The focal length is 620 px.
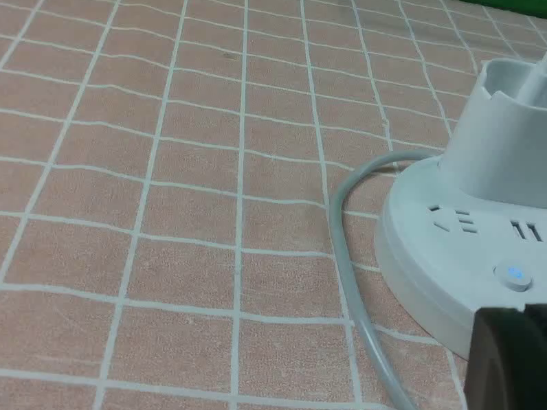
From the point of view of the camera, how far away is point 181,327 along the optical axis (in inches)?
10.59

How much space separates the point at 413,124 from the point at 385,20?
0.594ft

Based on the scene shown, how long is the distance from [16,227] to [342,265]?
0.512 ft

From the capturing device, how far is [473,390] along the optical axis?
4.55 inches

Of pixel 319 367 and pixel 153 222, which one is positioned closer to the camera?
pixel 319 367

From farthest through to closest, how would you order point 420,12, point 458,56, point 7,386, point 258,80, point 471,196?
1. point 420,12
2. point 458,56
3. point 258,80
4. point 471,196
5. point 7,386

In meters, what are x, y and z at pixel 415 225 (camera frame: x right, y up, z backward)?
(0.070, -0.010, -0.303)

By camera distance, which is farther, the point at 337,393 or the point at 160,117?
the point at 160,117

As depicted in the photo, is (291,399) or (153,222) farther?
(153,222)

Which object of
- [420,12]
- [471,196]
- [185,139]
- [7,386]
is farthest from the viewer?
[420,12]

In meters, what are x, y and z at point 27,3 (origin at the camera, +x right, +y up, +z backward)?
(-0.184, 0.151, -0.468)

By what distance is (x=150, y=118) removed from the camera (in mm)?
384

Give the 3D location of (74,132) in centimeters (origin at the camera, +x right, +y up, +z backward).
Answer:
(-11.4, 4.1, -35.9)

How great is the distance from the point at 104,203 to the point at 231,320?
0.096 meters

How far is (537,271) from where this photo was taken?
0.951ft

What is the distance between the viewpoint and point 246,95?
426 mm

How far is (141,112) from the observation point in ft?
1.268

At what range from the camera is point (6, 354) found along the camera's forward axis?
24.5cm

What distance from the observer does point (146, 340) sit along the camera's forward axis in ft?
0.857

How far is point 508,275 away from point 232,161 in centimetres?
16.6

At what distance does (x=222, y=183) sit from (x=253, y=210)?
0.026 metres

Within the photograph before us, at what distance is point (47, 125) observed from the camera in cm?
36.0
